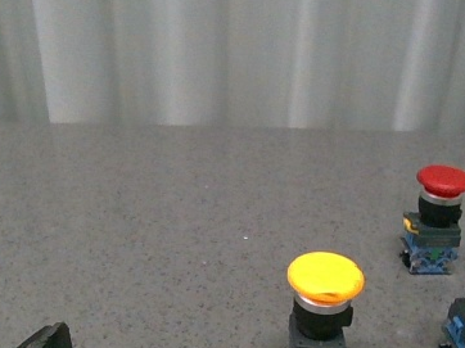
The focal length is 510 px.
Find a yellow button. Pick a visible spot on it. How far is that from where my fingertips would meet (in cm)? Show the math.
Where the fingertips would meet: at (271, 335), depth ≈ 10.2 cm
Yellow button: at (325, 278), depth ≈ 25.6 cm
Ahead = object depth − fingertip depth = 25.6 − 10.2 = 15.4 cm
Right of the fingertips ≈ 4.0 cm
Down from the fingertips ≈ 0.4 cm
Total distance = √(ahead² + right² + down²) = √(15.4² + 4.0² + 0.4²) = 15.9 cm
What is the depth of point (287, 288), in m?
0.373
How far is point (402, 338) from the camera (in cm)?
32.8
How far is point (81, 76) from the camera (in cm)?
66.7
